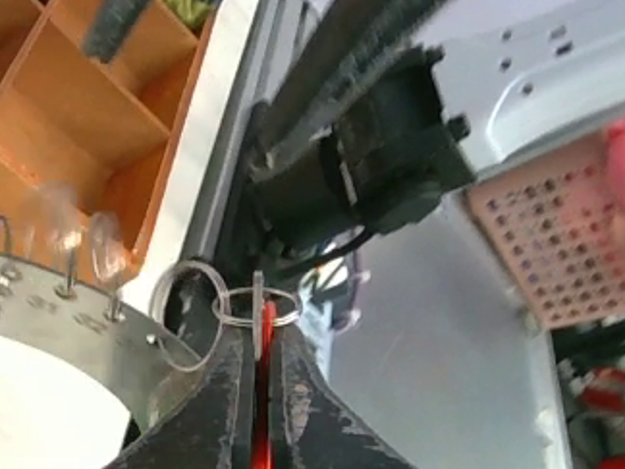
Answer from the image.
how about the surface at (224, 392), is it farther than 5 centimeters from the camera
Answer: yes
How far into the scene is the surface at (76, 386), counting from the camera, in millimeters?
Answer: Maybe 324 millimeters.
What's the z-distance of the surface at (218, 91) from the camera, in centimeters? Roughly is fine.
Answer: I'd say 53 centimeters.
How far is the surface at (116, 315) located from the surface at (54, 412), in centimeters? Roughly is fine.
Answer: It comes to 18 centimeters.
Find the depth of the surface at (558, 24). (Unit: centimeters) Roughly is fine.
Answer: Maybe 40 centimeters.
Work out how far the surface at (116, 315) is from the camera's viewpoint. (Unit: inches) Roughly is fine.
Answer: Close to 6 inches.
